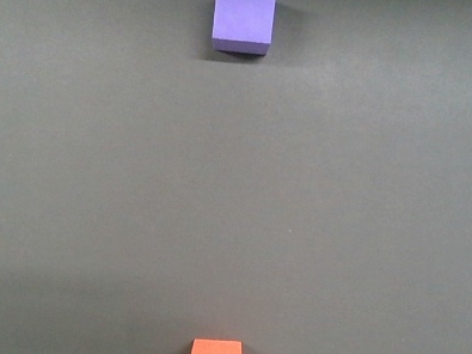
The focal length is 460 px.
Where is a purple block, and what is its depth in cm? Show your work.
Location: (244, 6)
Edges: (214, 13), (272, 19)
Size in the image = √((272 - 214)² + (19 - 13)²) = 58 px
True size ≈ 6.0 cm
Distance from the camera = focal length · true size / size in the image = 460 · 6.0 / 58 = 47.6 cm
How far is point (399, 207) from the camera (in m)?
0.56
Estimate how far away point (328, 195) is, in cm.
55.6
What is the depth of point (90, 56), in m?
0.54
